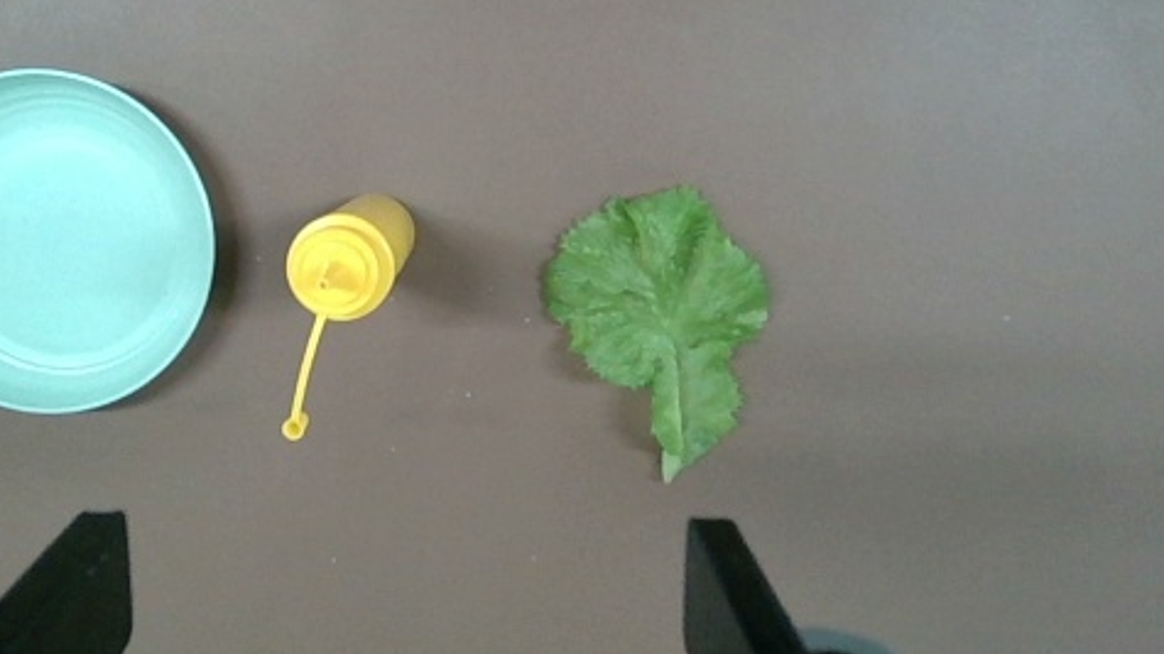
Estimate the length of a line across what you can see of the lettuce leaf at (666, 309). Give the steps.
Real span ≈ 14.3 cm
Edges: (598, 213), (739, 410)
Span in pixels = √((739 − 598)² + (410 − 213)²) = 242 px
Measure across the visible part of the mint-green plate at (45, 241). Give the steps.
Real span ≈ 19.7 cm
Edges: (44, 72), (44, 412)
Span in pixels = 412 − 72 = 340 px
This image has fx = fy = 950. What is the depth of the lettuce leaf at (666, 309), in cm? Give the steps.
Depth = focal length × real span ÷ span in pixels = 950 × 14.3 ÷ 242 = 56.1 cm
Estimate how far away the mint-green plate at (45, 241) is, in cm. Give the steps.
Depth = focal length × real span ÷ span in pixels = 950 × 19.7 ÷ 340 = 55.0 cm
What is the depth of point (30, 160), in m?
0.553
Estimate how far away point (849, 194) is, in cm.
54.9
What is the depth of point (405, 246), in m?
0.505
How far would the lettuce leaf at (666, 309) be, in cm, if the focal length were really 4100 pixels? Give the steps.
Depth = focal length × real span ÷ span in pixels = 4100 × 14.3 ÷ 242 = 242.3 cm
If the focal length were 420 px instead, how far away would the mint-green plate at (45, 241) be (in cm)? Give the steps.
Depth = focal length × real span ÷ span in pixels = 420 × 19.7 ÷ 340 = 24.3 cm
